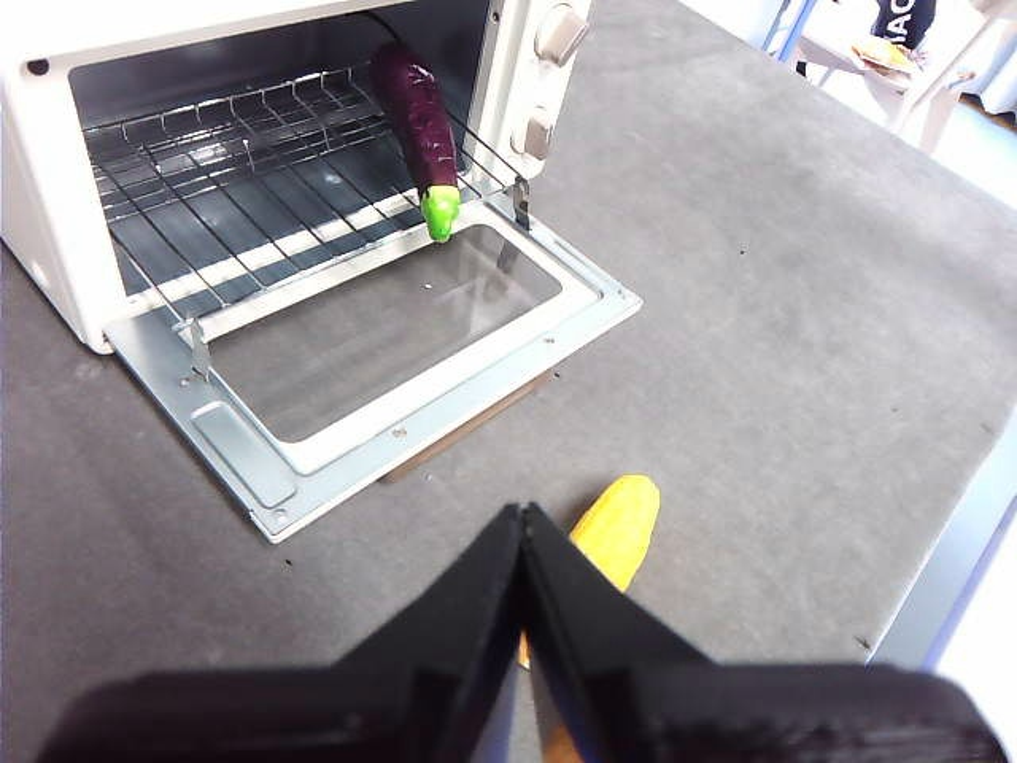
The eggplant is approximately 0.033 meters in width.
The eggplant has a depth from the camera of 0.462 meters.
